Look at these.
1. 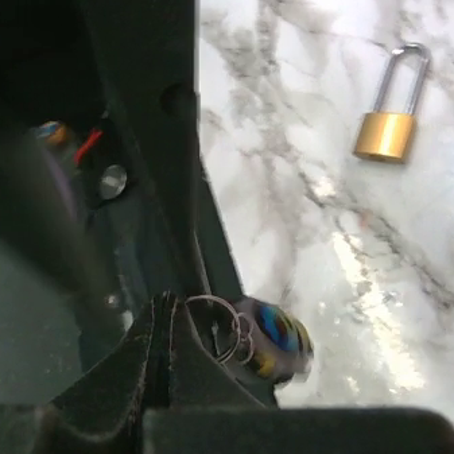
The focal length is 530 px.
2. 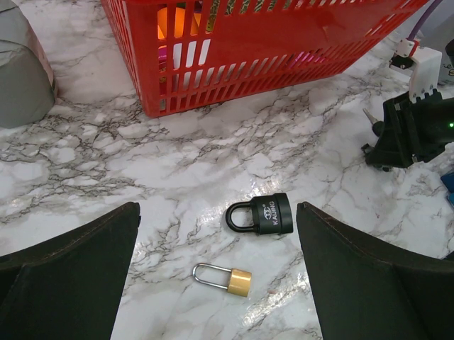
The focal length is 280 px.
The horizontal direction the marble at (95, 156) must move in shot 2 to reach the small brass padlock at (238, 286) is right.
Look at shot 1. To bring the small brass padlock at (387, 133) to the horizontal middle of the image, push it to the left.
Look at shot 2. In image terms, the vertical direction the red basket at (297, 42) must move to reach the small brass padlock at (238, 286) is down.
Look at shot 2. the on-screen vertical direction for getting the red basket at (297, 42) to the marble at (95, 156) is down
